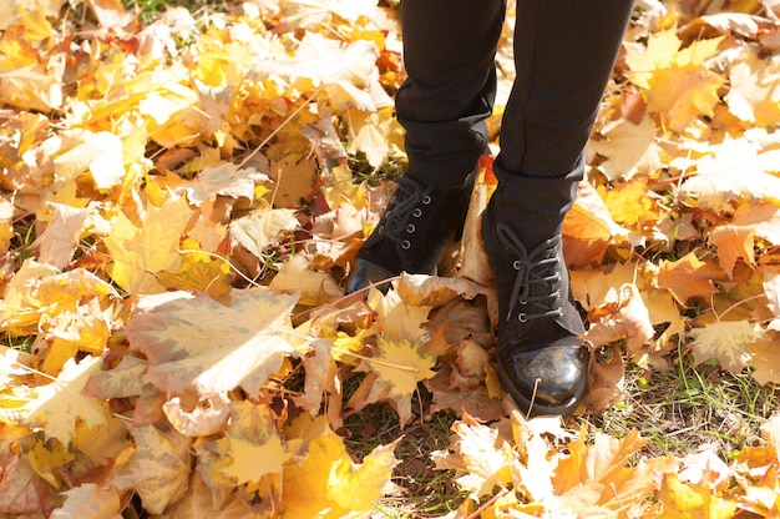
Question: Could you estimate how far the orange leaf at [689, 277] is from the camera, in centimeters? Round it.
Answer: 130 centimeters.

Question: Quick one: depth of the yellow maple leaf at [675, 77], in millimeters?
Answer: 1485 millimeters.

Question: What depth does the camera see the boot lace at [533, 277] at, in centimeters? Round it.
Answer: 121 centimeters.

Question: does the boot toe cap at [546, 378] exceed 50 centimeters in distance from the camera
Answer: Yes.

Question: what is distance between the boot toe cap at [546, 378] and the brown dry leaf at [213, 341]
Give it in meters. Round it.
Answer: 0.34 meters.

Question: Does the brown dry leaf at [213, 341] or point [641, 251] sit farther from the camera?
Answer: Point [641, 251].

